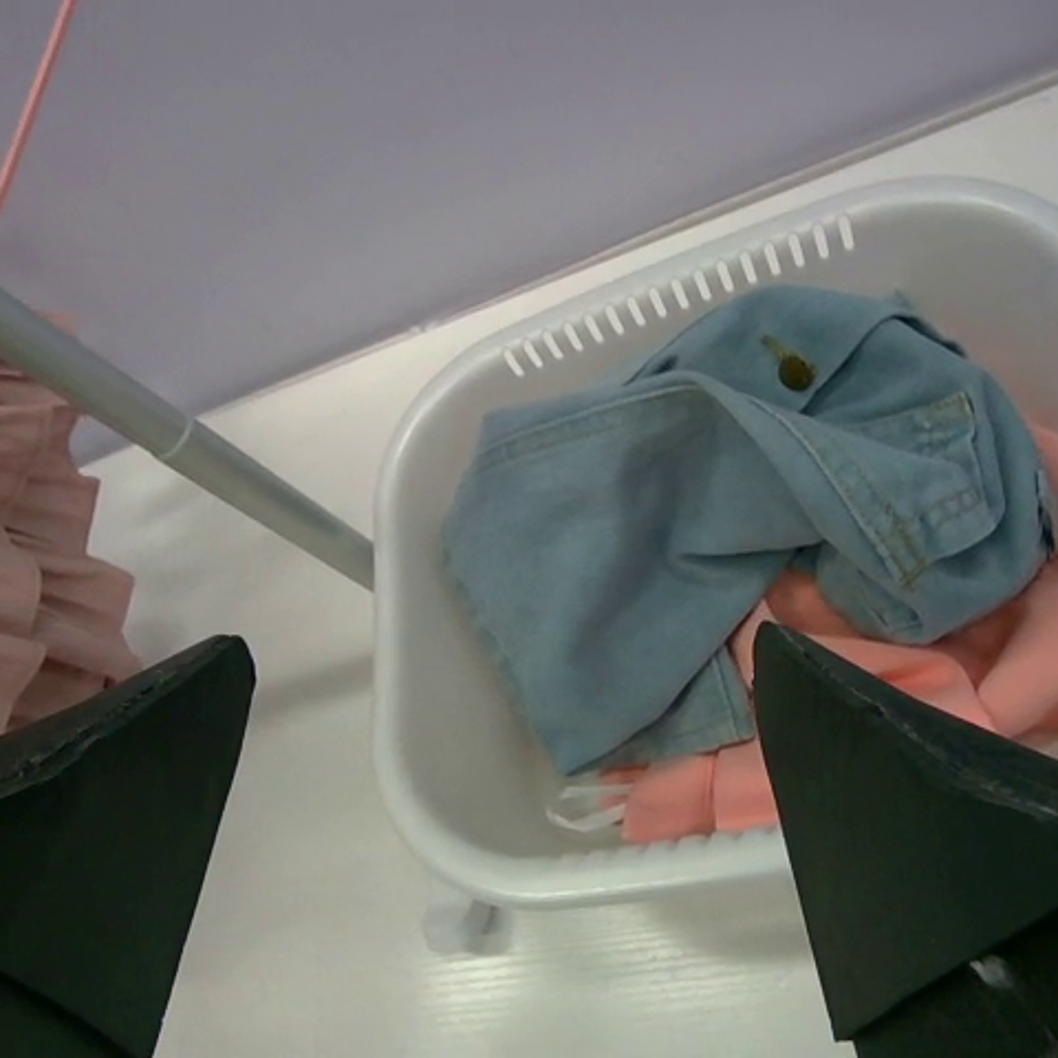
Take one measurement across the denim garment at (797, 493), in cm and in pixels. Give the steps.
True size ~ 26.3 cm
Edge pixels: (483, 639), (1006, 396)
Size in the image = sqrt((1006 - 483)**2 + (639 - 396)**2) = 577 px
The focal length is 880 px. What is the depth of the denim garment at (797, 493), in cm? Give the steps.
Distance from the camera = focal length * true size / size in the image = 880 * 26.3 / 577 = 40.1 cm
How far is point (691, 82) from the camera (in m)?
0.560
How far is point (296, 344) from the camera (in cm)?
75.1
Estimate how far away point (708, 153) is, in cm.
60.9
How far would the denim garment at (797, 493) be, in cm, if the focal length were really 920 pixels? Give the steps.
Distance from the camera = focal length * true size / size in the image = 920 * 26.3 / 577 = 41.9 cm
